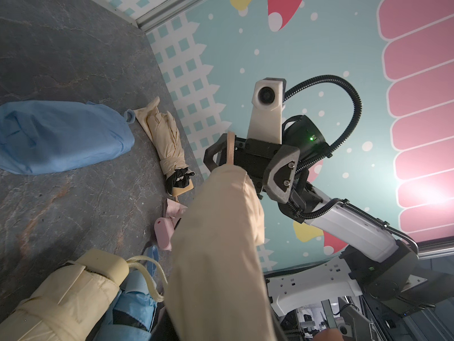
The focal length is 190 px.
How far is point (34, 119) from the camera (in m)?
0.161
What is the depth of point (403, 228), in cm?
68.3
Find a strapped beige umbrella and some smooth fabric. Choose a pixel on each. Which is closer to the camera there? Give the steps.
Strapped beige umbrella: at (157, 123), depth ≈ 41.4 cm
Smooth fabric: at (34, 136), depth ≈ 15.9 cm
Depths: 15.9 < 41.4
Closer: smooth fabric
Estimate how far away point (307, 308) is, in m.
0.077
